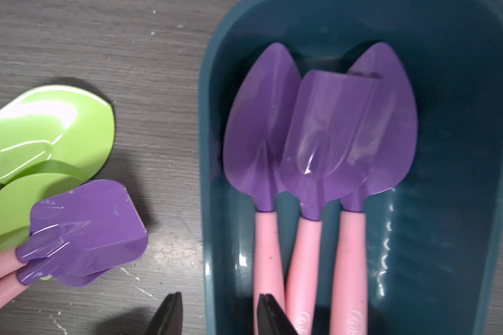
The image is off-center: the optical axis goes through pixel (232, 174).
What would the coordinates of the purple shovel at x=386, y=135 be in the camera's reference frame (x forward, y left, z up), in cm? (15.4, -11.2, 2.7)
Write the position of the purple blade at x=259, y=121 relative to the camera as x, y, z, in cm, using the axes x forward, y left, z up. (14.6, -2.3, 3.4)
